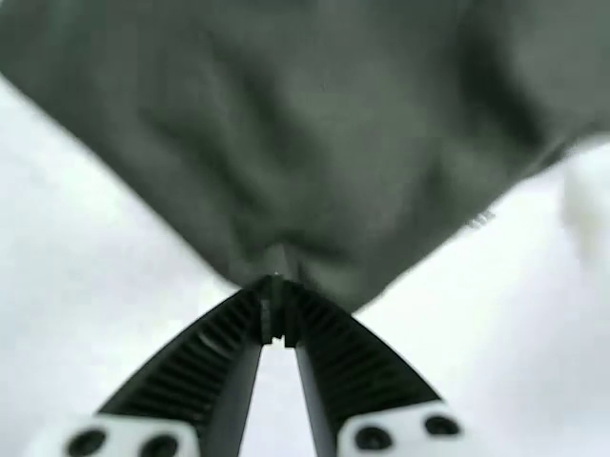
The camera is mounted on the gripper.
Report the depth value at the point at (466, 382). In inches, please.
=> About 8.1 in from the camera.
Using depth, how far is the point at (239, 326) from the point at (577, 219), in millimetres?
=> That's roughly 147 mm.
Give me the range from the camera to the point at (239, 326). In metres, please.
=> 0.109 m.
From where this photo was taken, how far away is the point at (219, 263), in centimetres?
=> 18.4 cm or so.
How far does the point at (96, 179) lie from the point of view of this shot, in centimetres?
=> 17.5 cm or so.
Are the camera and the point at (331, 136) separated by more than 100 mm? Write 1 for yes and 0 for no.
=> 1
